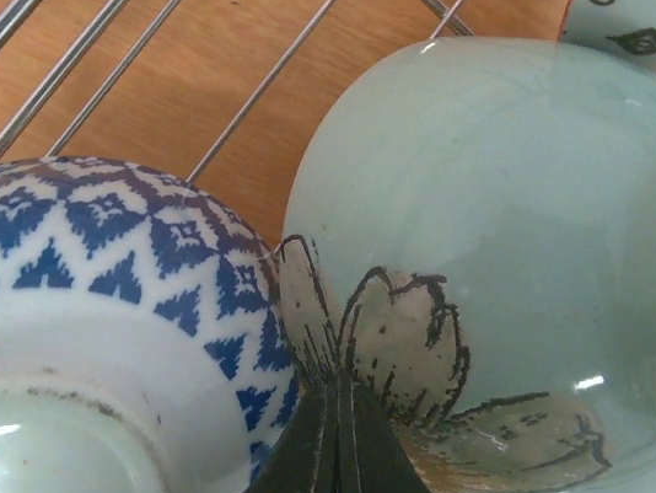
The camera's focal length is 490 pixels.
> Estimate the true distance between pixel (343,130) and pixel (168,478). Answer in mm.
70 mm
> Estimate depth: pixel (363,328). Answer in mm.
90 mm
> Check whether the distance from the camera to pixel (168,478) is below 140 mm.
yes
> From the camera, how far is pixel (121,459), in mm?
70 mm
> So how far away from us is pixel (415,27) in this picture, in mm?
167 mm
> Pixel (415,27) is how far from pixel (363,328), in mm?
122 mm
